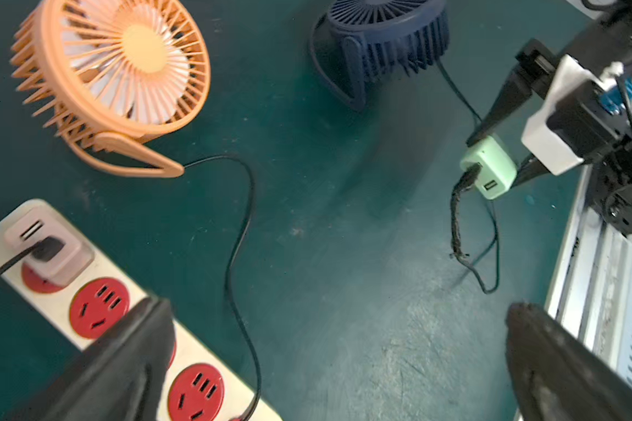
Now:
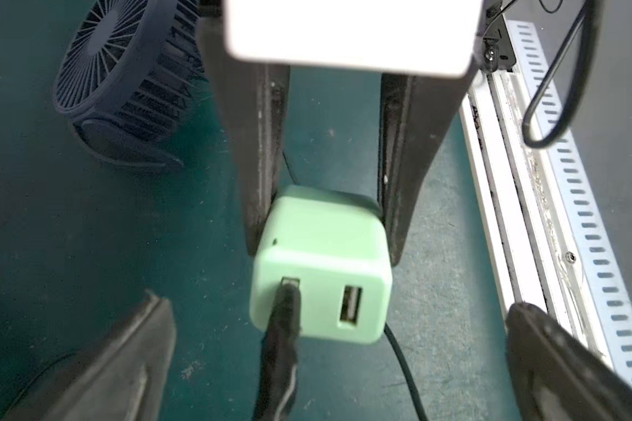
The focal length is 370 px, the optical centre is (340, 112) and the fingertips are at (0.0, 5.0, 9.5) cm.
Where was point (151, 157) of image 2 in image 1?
[351, 89]
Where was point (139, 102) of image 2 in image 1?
[377, 50]
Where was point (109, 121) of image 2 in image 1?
[361, 47]
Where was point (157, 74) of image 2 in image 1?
[396, 43]
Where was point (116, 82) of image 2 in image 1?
[385, 28]
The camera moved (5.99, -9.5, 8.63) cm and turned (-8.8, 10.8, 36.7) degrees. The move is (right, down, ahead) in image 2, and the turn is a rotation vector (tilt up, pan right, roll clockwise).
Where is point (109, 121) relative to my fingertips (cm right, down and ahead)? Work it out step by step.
Same point in image 1: (361, 47)
Lens distortion: small
Corrected for the turn = (361, 47) rotated by (8.8, -10.8, -36.7) degrees = (231, 11)
Disparity in x = 231 - 109 = 122 px
Pixels from centre = 231 - 340 = -109 px
Depth = (focal length * move right - pixels from centre * move ahead) / disparity = (370 * 5.99 - (-109) * 8.63) / 122 = (2216.3 - (-940.67)) / 122 = 3156.97 / 122 = 25.9 cm
Right of the camera = (x - centre x) * depth / focal length = (109 - 340) * 25.9 / 370 = -16.2 cm
Down from the camera = (y - centre y) * depth / focal length = (121 - 112) * 25.9 / 370 = 0.6 cm
From the fingertips = (right, down, depth) - fingertips = (-16.2, 0.6, 25.9) - (0.0, 5.0, 9.5) = (-16.2, -4.4, 16.4) cm
Would closing now pinch that exact spot? no
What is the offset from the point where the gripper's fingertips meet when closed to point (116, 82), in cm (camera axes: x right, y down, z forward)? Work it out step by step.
Same point in image 1: (385, 28)
Lens distortion: small
Corrected for the turn = (385, 28) rotated by (8.8, -10.8, -36.7) degrees = (239, -20)
Disparity in x = 239 - 116 = 123 px
Pixels from centre = 239 - 340 = -101 px
Depth = (focal length * move right - pixels from centre * move ahead) / disparity = (370 * 5.99 - (-101) * 8.63) / 123 = (2216.3 - (-871.63)) / 123 = 3087.93 / 123 = 25.1 cm
Right of the camera = (x - centre x) * depth / focal length = (116 - 340) * 25.1 / 370 = -15.2 cm
Down from the camera = (y - centre y) * depth / focal length = (82 - 112) * 25.1 / 370 = -2.0 cm
From the fingertips = (right, down, depth) - fingertips = (-15.2, -2.0, 25.1) - (0.0, 5.0, 9.5) = (-15.2, -7.0, 15.6) cm
Would closing now pinch that exact spot? no
